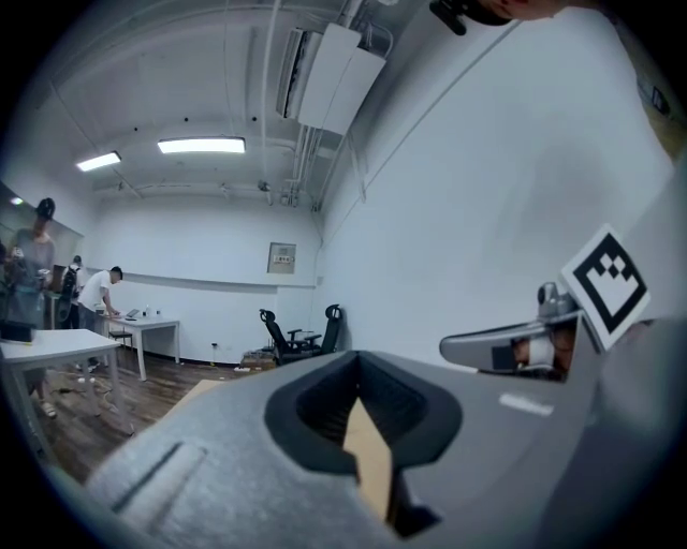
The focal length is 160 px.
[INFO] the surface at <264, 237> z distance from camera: 267.6 cm
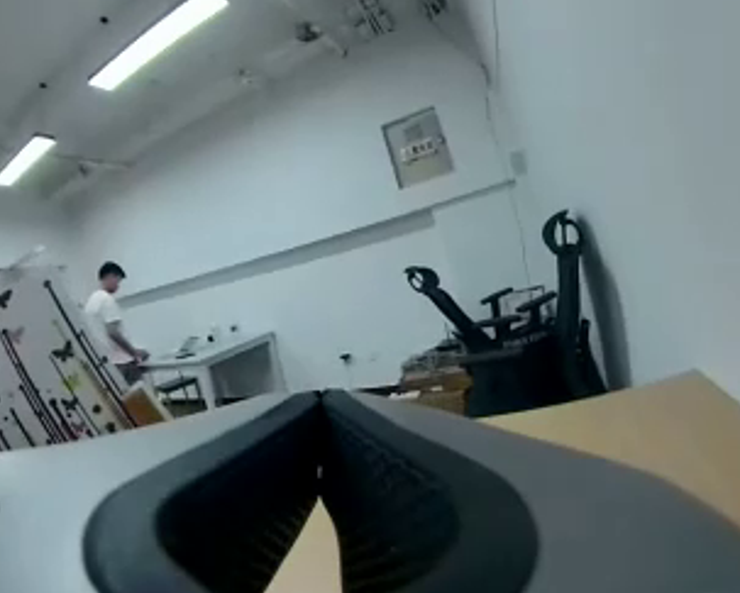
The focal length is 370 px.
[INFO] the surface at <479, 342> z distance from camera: 206.0 cm
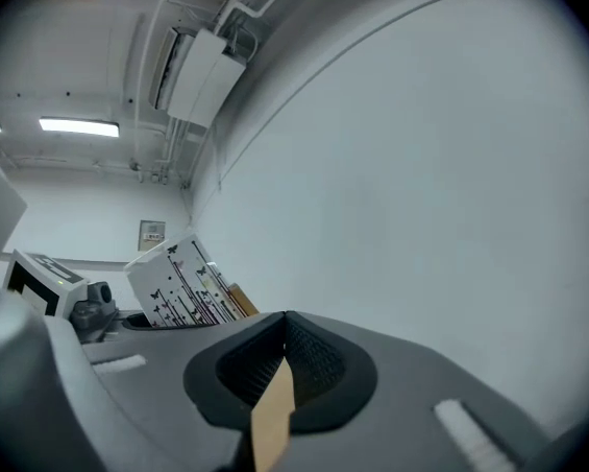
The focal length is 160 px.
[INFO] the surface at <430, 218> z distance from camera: 34.7 cm
